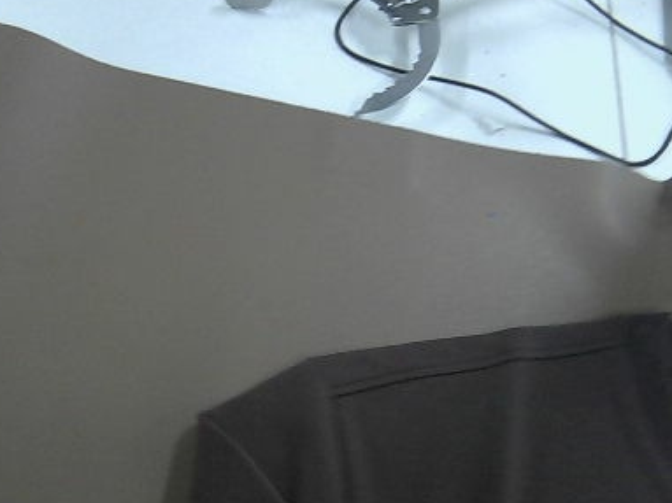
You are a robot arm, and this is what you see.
Checking: how far is the spot at [395, 358] from my camera right now, in mm? Digits only.
327
Is the spot at [343, 60] farther from the camera than the spot at [160, 85], or is it the other way around?
spot at [343, 60]
How far away from the viewer does the spot at [48, 176] sit, in mm? Digits only.
340
What is the depth value of the spot at [214, 230], in mm? Digits only.
343
Where along the depth axis is the spot at [220, 184], counting from the camera, in mm? Digits only.
357
How far back from the lens is the spot at [244, 395], in mm? Digits only.
304
